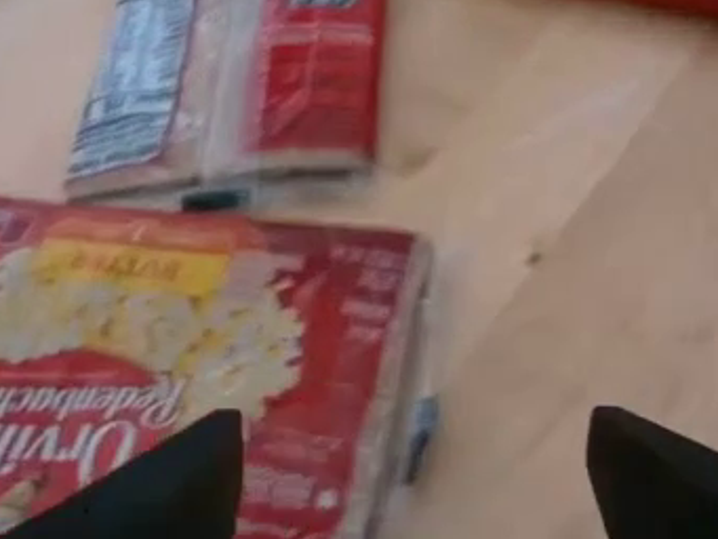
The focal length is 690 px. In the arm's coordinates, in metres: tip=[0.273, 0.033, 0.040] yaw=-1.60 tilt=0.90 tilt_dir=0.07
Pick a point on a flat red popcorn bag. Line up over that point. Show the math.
Flat red popcorn bag: pixel (110, 392)
Spot straight below the gripper: (433, 534)
Error right in the picture: about -0.079 m
Error up in the picture: about 0.037 m
Picture right, in the arm's axes = (cos(yaw), sin(yaw)) = (cos(-1.60), sin(-1.60)) = (-0.029, -1.000)
Picture up, in the arm's axes = (-sin(yaw), cos(yaw)) = (1.000, -0.029)
Move = error right * picture right + error up * picture up = -0.079 * (-0.029, -1.000) + 0.037 * (1.000, -0.029) = (0.039, 0.078) m
Goal = tip + move = (0.273, 0.033) + (0.039, 0.078) = (0.312, 0.111) m
Length of the move = sqrt(0.039^2 + 0.078^2) = 0.087 m
Lined up already (within 0.02 m)? 0.087 >= 0.02, so no
